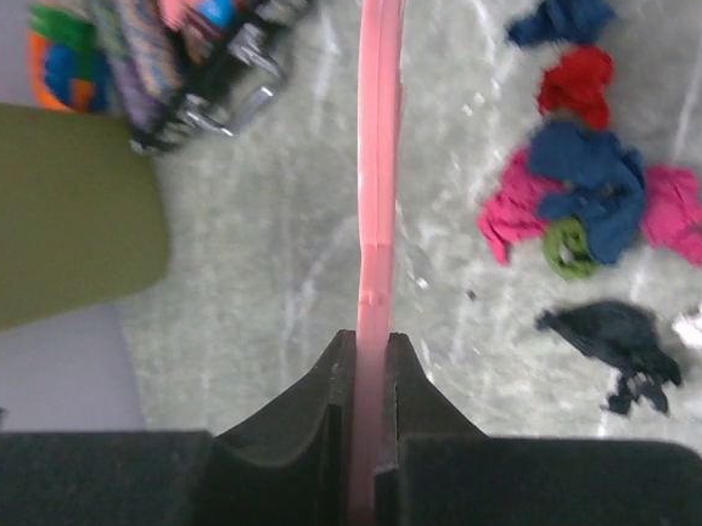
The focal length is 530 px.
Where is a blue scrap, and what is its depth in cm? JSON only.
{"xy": [573, 15], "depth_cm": 26.9}
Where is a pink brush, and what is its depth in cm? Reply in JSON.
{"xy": [380, 90], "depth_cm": 13.7}
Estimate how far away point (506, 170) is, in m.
0.303
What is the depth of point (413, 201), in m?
0.371
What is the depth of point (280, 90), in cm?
43.5
